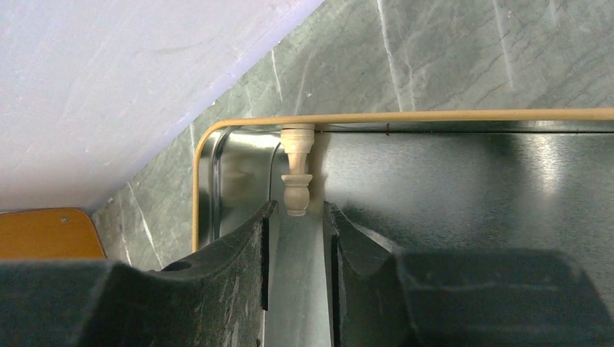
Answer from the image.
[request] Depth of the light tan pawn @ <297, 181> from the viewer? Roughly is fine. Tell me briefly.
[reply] Somewhere near 6in.
